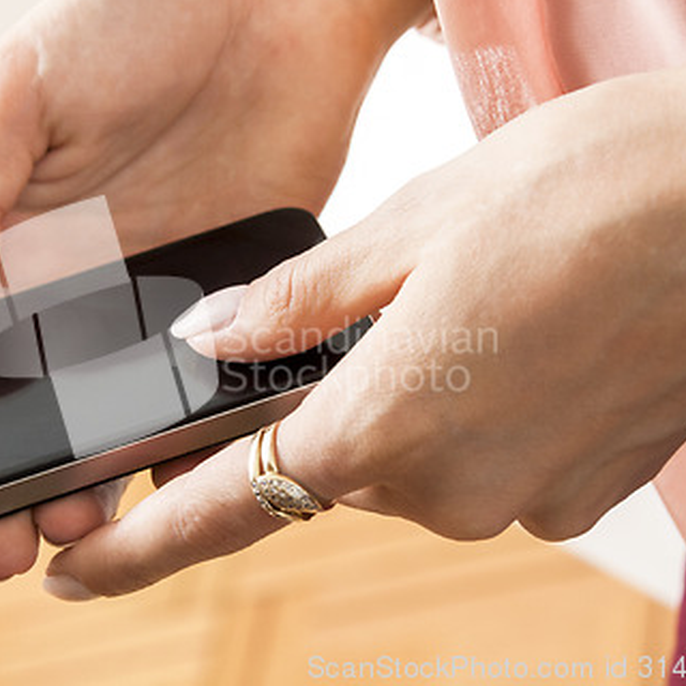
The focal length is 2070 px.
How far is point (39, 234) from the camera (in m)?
0.441
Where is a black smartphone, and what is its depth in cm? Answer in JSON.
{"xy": [50, 419], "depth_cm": 39.7}
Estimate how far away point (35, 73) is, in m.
0.434
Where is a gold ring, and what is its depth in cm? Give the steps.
Location: (277, 483)
Opposite edges: (254, 434), (303, 519)
Apparent span = √((303 − 254)² + (519 − 434)²) = 98 px
Real span ≈ 1.7 cm
Depth = focal length × real span ÷ apparent span = 2070 × 1.7 ÷ 98 = 35.9 cm
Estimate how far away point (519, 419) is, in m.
0.329
